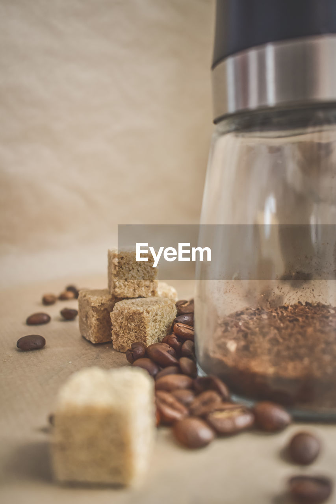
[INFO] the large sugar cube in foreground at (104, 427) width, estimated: 1.9 centimeters
